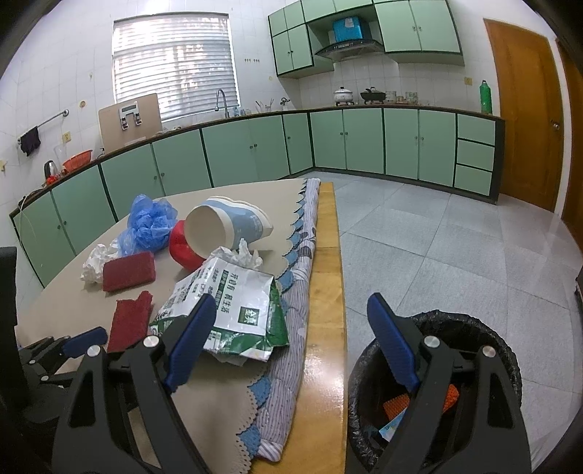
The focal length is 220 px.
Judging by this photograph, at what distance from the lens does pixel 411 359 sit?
0.064 m

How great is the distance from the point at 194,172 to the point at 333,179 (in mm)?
1361

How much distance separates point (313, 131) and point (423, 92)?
4.515ft

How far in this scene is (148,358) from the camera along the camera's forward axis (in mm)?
58

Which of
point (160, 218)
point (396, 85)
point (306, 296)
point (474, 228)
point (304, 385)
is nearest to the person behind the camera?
point (304, 385)

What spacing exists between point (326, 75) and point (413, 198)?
205.6 centimetres

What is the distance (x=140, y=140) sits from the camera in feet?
4.456

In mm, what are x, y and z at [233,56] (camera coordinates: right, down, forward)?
(-693, -2138, 1897)

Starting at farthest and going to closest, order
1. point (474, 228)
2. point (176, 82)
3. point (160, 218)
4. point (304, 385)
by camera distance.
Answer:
point (176, 82) → point (474, 228) → point (160, 218) → point (304, 385)

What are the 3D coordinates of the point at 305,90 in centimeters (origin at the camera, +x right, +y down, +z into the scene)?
(18.0, -210.8, 267.1)

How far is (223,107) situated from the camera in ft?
6.661

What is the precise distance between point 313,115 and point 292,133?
0.368 metres

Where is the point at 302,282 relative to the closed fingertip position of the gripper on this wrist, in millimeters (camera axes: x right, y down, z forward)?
(8, 3, 72)

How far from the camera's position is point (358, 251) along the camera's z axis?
1.097m

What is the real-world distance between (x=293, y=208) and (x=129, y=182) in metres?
1.535

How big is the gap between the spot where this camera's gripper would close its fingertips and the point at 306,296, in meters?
0.063

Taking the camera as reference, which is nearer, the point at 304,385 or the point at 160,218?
the point at 304,385

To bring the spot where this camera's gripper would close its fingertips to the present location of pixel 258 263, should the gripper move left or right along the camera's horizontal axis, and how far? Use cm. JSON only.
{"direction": "left", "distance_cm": 2.9}

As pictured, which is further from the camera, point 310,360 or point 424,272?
point 424,272

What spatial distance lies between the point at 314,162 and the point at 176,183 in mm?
1650

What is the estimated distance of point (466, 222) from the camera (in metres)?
1.167

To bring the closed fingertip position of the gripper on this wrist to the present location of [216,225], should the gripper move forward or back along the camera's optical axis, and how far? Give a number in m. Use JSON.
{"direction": "forward", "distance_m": 0.055}

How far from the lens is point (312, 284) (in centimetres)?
21.6

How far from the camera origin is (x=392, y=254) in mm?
1029

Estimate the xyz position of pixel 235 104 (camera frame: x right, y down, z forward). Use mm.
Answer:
(-652, -1539, 2168)

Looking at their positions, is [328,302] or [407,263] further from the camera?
[407,263]

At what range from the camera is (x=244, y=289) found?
0.523 feet
